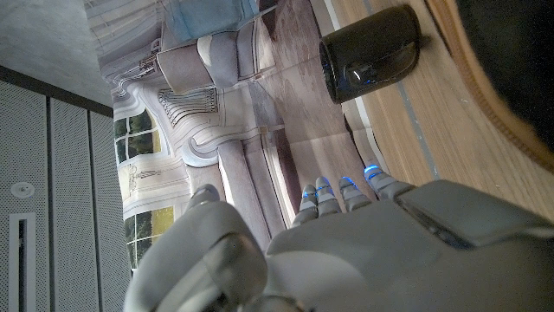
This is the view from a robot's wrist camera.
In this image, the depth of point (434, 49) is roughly 219 millimetres.
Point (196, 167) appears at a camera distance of 614 millimetres.
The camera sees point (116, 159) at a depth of 725 millimetres.
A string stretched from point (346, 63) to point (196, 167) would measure 525 millimetres.
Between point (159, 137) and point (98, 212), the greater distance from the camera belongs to point (98, 212).
